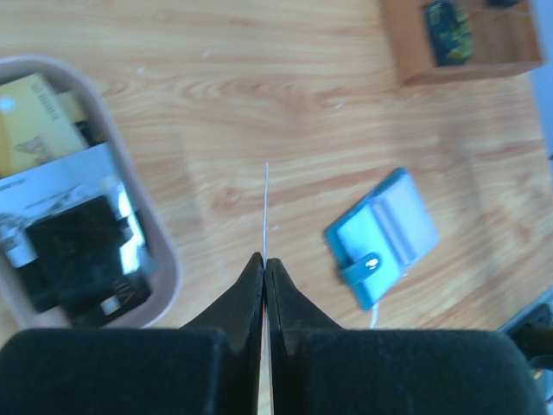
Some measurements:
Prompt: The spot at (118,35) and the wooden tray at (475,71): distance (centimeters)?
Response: approximately 47.6 centimeters

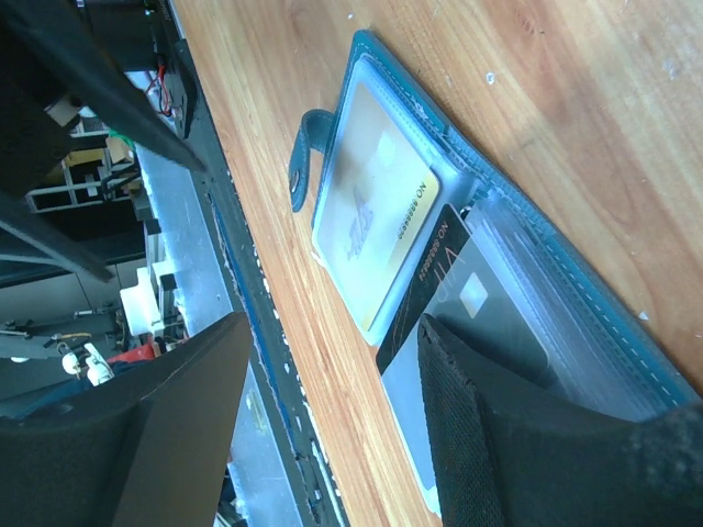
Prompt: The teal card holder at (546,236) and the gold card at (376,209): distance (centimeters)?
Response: approximately 6.6 centimeters

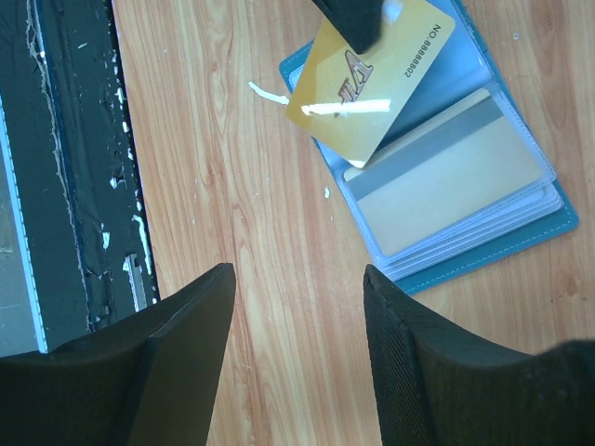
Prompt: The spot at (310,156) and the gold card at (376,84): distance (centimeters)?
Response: approximately 6.8 centimeters

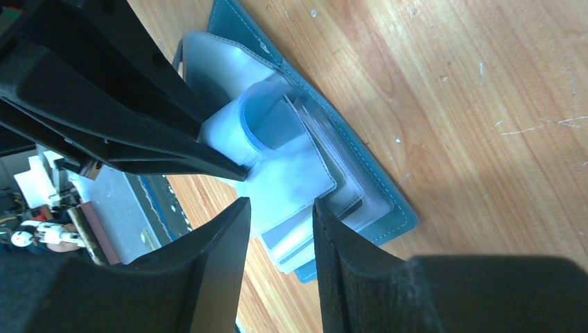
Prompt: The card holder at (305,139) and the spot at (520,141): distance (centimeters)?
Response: approximately 8.6 centimeters

